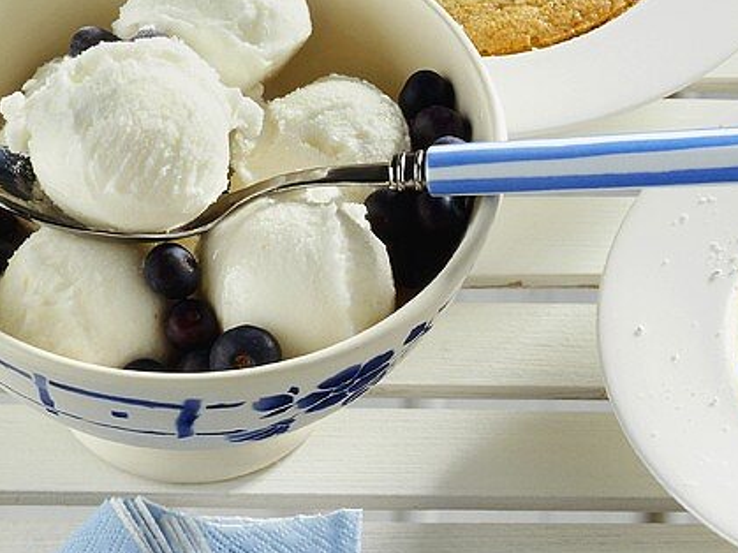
Please report the distance between the lens and the scoop of ice cream at (129, 132). (in inches) Leave out the unit. Answer: 33.9
Please report the distance between the lens and pixel (154, 300). (in inches) Leave out the unit. Answer: 35.0
Please report the distance between the lens and pixel (428, 448). (in inches) Leave out the unit. Answer: 38.7
Please report the distance between the lens and pixel (553, 365). (in inches) Leave out the unit. Answer: 39.4
